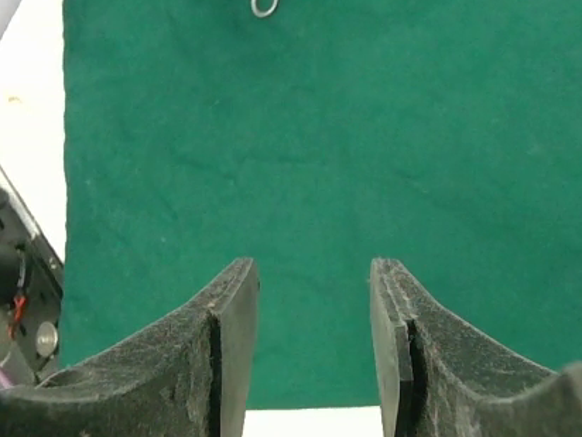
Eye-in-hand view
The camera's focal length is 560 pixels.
As for the point at (355, 280) and the point at (57, 61), the farther away is the point at (57, 61).
The difference in camera distance, the point at (475, 323) minus the point at (430, 381), is two hundred thirty-three millimetres.
Taking depth into account, the point at (480, 256) and the point at (58, 204) are four hundred seven millimetres apart.
